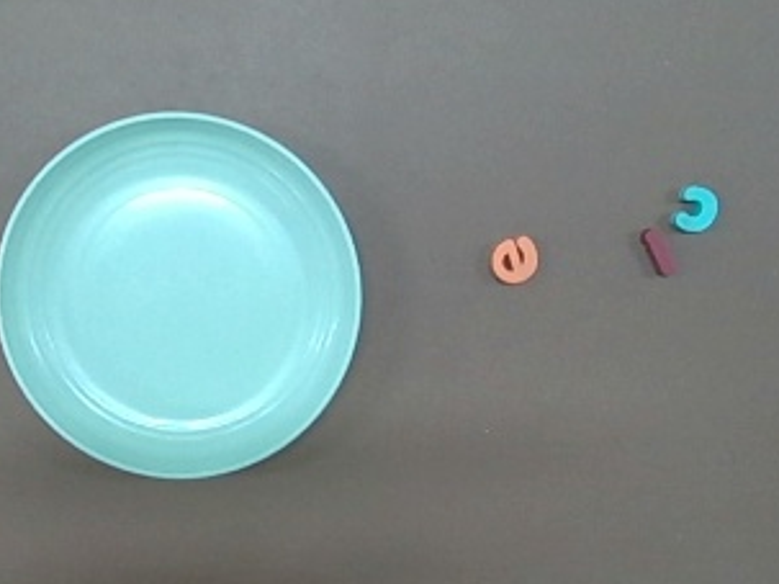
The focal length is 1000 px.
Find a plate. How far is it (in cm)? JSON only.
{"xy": [178, 263], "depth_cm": 55.2}
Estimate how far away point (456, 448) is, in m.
0.581
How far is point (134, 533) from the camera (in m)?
0.589
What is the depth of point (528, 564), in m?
0.595
